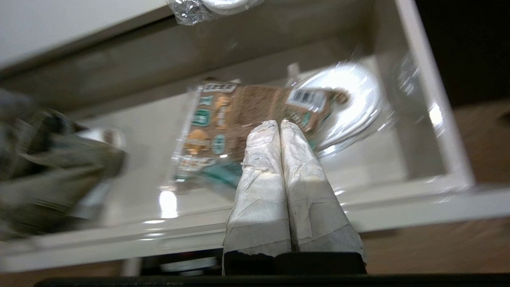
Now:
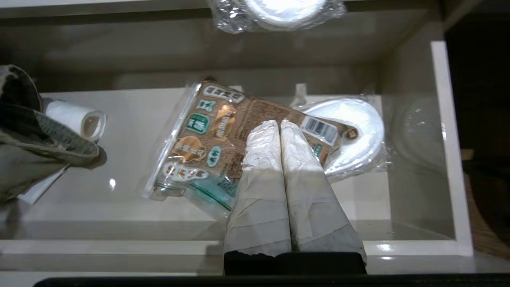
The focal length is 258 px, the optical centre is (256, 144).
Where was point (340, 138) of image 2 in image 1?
[331, 104]
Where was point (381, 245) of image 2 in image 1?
[375, 192]
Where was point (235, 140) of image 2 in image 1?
[234, 125]
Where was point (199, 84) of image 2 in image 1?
[201, 85]
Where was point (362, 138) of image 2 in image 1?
[356, 100]
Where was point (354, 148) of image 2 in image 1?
[349, 112]
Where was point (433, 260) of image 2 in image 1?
[427, 197]
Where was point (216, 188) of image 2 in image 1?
[223, 171]
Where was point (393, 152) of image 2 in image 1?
[396, 108]
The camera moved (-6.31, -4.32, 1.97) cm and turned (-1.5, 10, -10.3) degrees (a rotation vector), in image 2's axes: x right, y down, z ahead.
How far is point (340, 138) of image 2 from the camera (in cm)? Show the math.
In image 1: (331, 104)
Lens distortion: small
Corrected for the turn = (331, 104) rotated by (1.5, -10, 10.3) degrees = (291, 108)
Disparity in x = 291 - 340 = -49 px
Pixels from centre = 291 - 256 = 35 px
Depth = (focal length · move right - pixels from centre · move ahead) / disparity = (258 · (-6.31) - 35 · 1.97) / (-49) = (-1627.98 - 68.95) / (-49) = -1696.93 / (-49) = 34.6 cm
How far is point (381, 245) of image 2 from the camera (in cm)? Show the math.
In image 1: (375, 192)
Lens distortion: small
Corrected for the turn = (375, 192) rotated by (1.5, -10, 10.3) degrees = (315, 198)
Disparity in x = 315 - 381 = -66 px
Pixels from centre = 315 - 256 = 59 px
Depth = (focal length · move right - pixels from centre · move ahead) / disparity = (258 · (-6.31) - 59 · 1.97) / (-66) = (-1627.98 - 116.23) / (-66) = -1744.21 / (-66) = 26.4 cm
